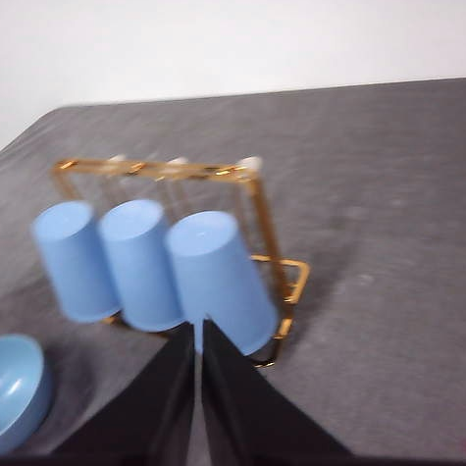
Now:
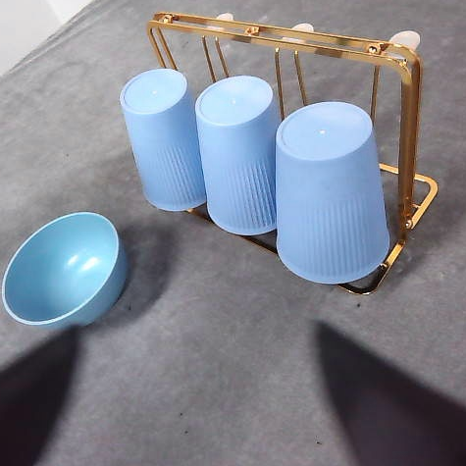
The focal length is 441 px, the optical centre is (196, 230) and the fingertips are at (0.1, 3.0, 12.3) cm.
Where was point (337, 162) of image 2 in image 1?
[216, 254]
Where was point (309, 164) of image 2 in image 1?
[195, 259]
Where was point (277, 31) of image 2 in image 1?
[156, 166]
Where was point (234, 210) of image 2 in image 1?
[147, 310]
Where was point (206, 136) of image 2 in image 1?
[113, 251]
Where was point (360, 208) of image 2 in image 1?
[242, 288]
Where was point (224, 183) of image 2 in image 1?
[134, 288]
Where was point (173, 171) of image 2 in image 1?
[88, 284]
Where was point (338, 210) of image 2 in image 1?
[226, 293]
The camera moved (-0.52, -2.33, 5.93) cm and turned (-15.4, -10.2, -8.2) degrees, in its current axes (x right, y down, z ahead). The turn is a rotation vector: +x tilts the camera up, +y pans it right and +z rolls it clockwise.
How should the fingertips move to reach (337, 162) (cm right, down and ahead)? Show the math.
Same point in image 1: (216, 254)
Lens distortion: small
With the camera's turn undone = (216, 254) rotated by (15.4, 10.2, 8.2) degrees = (303, 142)
Parallax in x = 303 − 337 = -34 px
Pixels from centre = 303 − 196 = 107 px
Depth = (focal length × move right − pixels from centre × move ahead) ÷ parallax = (441 × (-0.52) − 107 × 5.93) ÷ (-34) = (-229.32 − 634.51) ÷ (-34) = -863.83 ÷ (-34) = 25.4 cm
Right of the camera = (x − centre x) × depth ÷ focal length = (337 − 196) × 25.4 ÷ 441 = 8.1 cm
Down from the camera = (y − centre y) × depth ÷ focal length = (162 − 230) × 25.4 ÷ 441 = -3.9 cm
From the fingertips = (right, down, depth) − fingertips = (8.1, -3.9, 25.4) − (0.1, 3.0, 12.3) = (8.0, -6.9, 13.1) cm
Would the fingertips close on that exact spot? no
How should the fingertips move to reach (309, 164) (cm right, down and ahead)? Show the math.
Same point in image 1: (195, 259)
Lens distortion: small
With the camera's turn undone = (195, 259) rotated by (15.4, 10.2, 8.2) degrees = (280, 144)
Parallax in x = 280 − 309 = -29 px
Pixels from centre = 280 − 196 = 84 px
Depth = (focal length × move right − pixels from centre × move ahead) ÷ parallax = (441 × (-0.52) − 84 × 5.93) ÷ (-29) = (-229.32 − 498.12) ÷ (-29) = -727.44 ÷ (-29) = 25.1 cm
Right of the camera = (x − centre x) × depth ÷ focal length = (309 − 196) × 25.1 ÷ 441 = 6.4 cm
Down from the camera = (y − centre y) × depth ÷ focal length = (164 − 230) × 25.1 ÷ 441 = -3.8 cm
From the fingertips = (right, down, depth) − fingertips = (6.4, -3.8, 25.1) − (0.1, 3.0, 12.3) = (6.3, -6.8, 12.8) cm
Would the fingertips close on that exact spot? no
